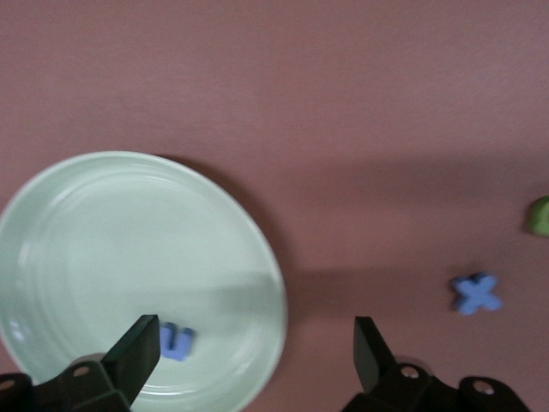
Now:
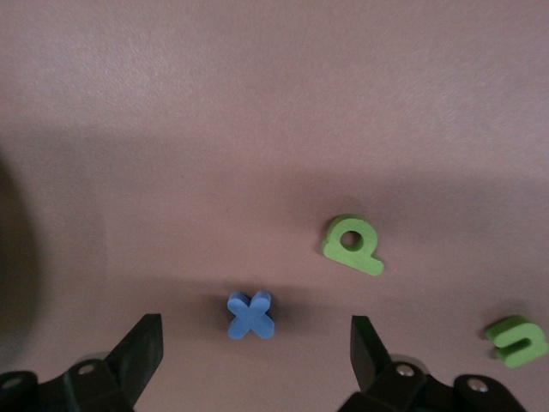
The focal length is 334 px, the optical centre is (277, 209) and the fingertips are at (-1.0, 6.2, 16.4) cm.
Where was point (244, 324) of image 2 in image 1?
[474, 301]
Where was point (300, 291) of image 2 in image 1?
[518, 267]
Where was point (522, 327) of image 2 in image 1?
out of view
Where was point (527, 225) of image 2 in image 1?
out of view
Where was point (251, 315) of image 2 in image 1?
[479, 293]
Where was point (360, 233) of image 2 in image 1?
out of view
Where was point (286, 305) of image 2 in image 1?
[505, 281]
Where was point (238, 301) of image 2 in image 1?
[465, 283]
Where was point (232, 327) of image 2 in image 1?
[462, 305]
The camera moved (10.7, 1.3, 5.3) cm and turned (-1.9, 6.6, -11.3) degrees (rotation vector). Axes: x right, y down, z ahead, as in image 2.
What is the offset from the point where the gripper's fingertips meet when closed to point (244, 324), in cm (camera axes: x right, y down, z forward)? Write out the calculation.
Same point in image 1: (474, 301)
Lens distortion: small
Without the rotation = (474, 301) rotated by (1.9, -6.6, 11.3) degrees = (405, 315)
Disparity in x = 405 - 244 = 161 px
Pixels from centre = 405 - 277 = 128 px
Depth = (focal length * move right - pixels from centre * move ahead) / disparity = (334 * 10.7 - 128 * 5.3) / 161 = (3573.8 - 678.4) / 161 = 2895.4 / 161 = 18.0 cm
Right of the camera = (x - centre x) * depth / focal length = (244 - 277) * 18.0 / 334 = -1.8 cm
Down from the camera = (y - centre y) * depth / focal length = (324 - 209) * 18.0 / 334 = 6.2 cm
Offset = (right, down, depth) - fingertips = (-1.8, 6.2, 18.0) - (-1.0, 6.2, 16.4) = (-0.8, 0.0, 1.6) cm
Would the fingertips close on that exact spot? no
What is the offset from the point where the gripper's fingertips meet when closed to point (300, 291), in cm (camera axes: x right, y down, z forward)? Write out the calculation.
Same point in image 1: (518, 267)
Lens distortion: small
Without the rotation = (518, 267) rotated by (1.9, -6.6, 11.3) degrees = (449, 291)
Disparity in x = 449 - 300 = 149 px
Pixels from centre = 449 - 277 = 172 px
Depth = (focal length * move right - pixels from centre * move ahead) / disparity = (334 * 10.7 - 172 * 5.3) / 149 = (3573.8 - 911.6) / 149 = 2662.2 / 149 = 17.9 cm
Right of the camera = (x - centre x) * depth / focal length = (300 - 277) * 17.9 / 334 = 1.2 cm
Down from the camera = (y - centre y) * depth / focal length = (291 - 209) * 17.9 / 334 = 4.4 cm
Offset = (right, down, depth) - fingertips = (1.2, 4.4, 17.9) - (-1.0, 6.2, 16.4) = (2.2, -1.8, 1.5) cm
Would the fingertips close on that exact spot? no
